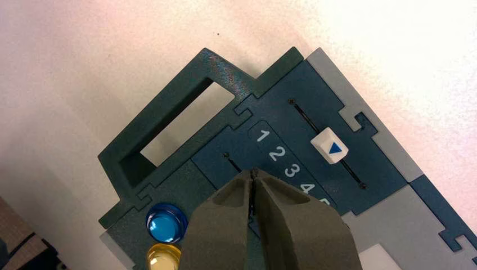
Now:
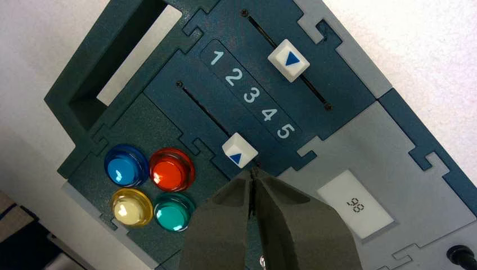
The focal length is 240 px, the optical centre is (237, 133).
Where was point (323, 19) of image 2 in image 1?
[361, 112]
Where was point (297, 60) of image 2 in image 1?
[340, 150]
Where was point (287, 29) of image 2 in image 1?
[328, 117]
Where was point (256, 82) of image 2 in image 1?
[298, 160]
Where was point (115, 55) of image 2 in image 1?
[166, 121]
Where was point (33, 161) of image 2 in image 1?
[62, 197]
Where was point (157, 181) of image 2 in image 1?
hidden
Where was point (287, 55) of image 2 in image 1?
[330, 145]
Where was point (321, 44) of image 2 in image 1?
[358, 132]
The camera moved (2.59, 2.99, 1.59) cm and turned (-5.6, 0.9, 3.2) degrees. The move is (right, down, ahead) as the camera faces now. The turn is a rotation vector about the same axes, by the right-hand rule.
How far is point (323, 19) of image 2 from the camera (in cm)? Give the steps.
In image 1: (361, 112)
Lens distortion: small
Without the rotation = (361, 112) rotated by (5.6, -0.9, -3.2) degrees = (356, 81)
Disparity in y = 81 − 19 = 62 px
Pixels from centre = 81 − 133 = -52 px
Depth = (focal length × move down − pixels from centre × move ahead) ÷ disparity = (240 × 2.99 − (-52) × 1.59) ÷ 62 = (717.6 − (-82.68)) ÷ 62 = 800.28 ÷ 62 = 12.9 cm
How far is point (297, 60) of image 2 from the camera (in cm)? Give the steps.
In image 1: (340, 150)
Lens distortion: small
Without the rotation = (340, 150) rotated by (5.6, -0.9, -3.2) degrees = (336, 121)
Disparity in y = 121 − 60 = 61 px
Pixels from centre = 121 − 133 = -12 px
Depth = (focal length × move down − pixels from centre × move ahead) ÷ disparity = (240 × 2.99 − (-12) × 1.59) ÷ 61 = (717.6 − (-19.08)) ÷ 61 = 736.68 ÷ 61 = 12.1 cm
